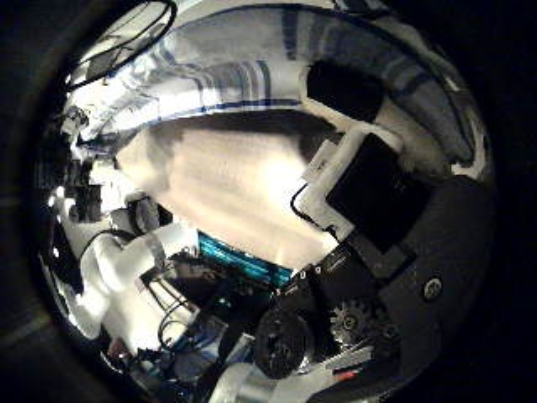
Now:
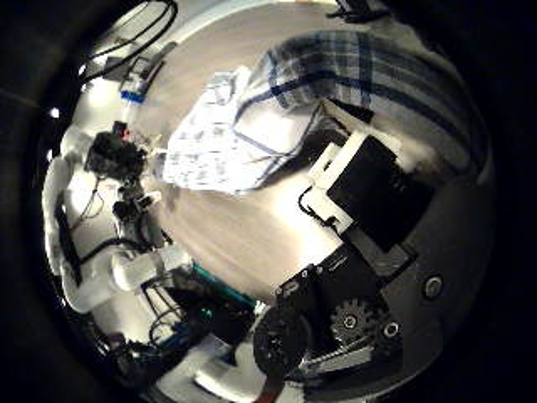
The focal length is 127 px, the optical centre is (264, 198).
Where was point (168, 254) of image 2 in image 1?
[167, 236]
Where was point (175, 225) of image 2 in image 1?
[173, 191]
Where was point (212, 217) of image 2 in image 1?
[233, 158]
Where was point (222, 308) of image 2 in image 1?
[242, 294]
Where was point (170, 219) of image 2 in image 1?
[166, 184]
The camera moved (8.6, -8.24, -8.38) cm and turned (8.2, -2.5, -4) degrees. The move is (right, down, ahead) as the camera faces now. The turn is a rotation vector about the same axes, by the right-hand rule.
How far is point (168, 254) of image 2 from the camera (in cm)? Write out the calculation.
In image 1: (167, 236)
Lens distortion: too large to triangulate
Depth ≈ 40.0 cm
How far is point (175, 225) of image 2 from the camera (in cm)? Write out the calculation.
In image 1: (173, 191)
Lens distortion: too large to triangulate
Depth ≈ 35.8 cm
